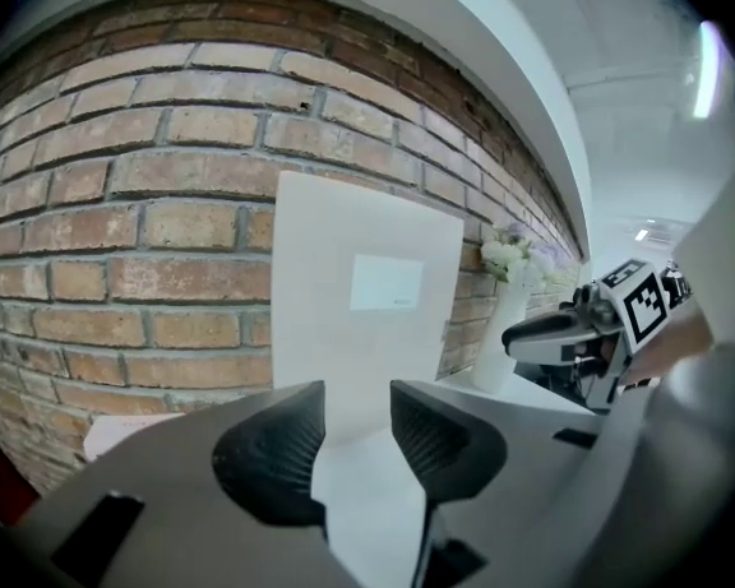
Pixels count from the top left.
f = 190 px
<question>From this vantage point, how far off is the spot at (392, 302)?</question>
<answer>Depth: 21.7 cm.</answer>
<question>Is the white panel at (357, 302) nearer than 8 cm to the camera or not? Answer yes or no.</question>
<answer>no</answer>
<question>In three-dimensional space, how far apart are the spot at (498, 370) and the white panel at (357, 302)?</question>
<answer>Looks like 38.8 cm.</answer>
